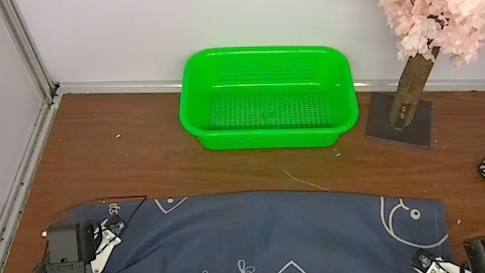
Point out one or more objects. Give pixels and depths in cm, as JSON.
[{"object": "green plastic basket", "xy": [243, 97], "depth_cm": 121.1}]
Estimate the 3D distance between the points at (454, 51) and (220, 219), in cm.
53.2
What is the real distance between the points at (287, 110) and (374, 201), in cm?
31.3
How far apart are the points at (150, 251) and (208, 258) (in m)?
0.112
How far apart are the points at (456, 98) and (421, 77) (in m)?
0.237
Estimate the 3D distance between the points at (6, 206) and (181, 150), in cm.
39.4
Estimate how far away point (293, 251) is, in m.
0.953
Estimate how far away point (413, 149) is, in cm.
112.1
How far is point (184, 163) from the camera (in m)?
1.092
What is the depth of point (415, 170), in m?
1.078
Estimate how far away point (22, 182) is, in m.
1.109
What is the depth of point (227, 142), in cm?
113.6
